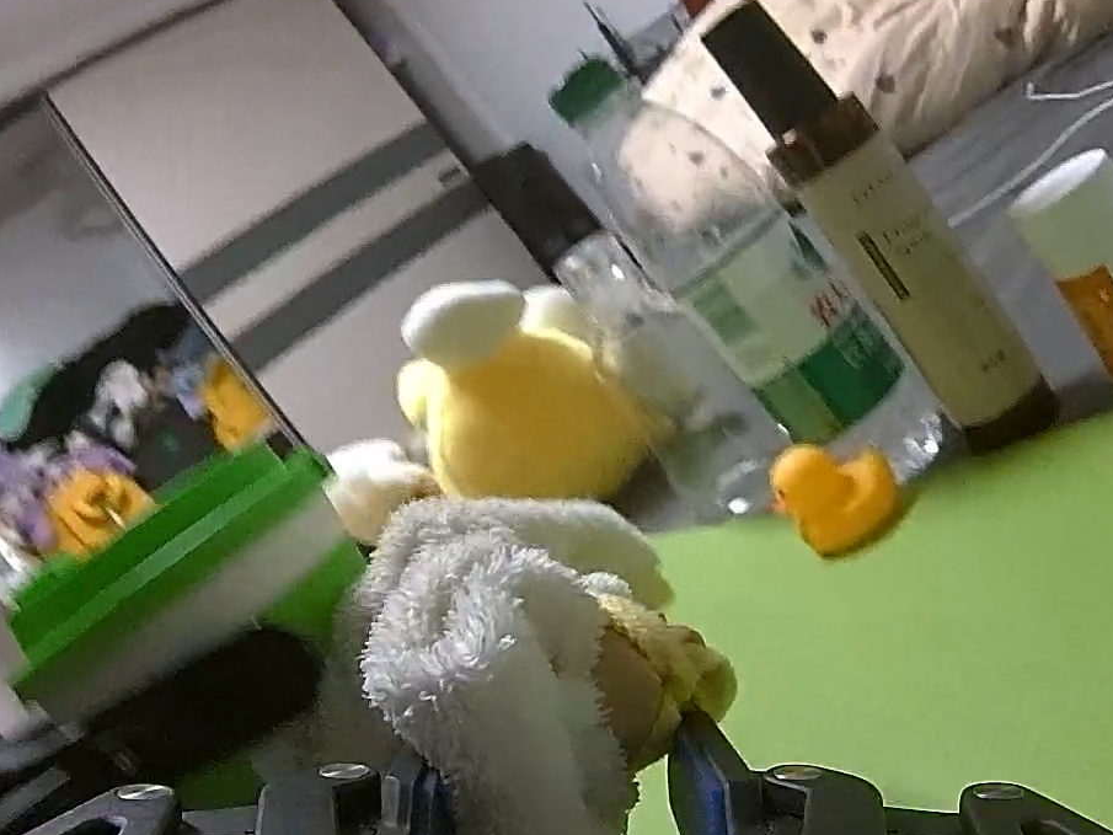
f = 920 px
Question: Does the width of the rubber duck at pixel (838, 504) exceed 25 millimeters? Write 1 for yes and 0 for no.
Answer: 1

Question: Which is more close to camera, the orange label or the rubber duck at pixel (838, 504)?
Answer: The orange label, I think.

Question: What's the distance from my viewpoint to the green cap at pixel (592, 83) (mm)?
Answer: Roughly 347 millimeters.

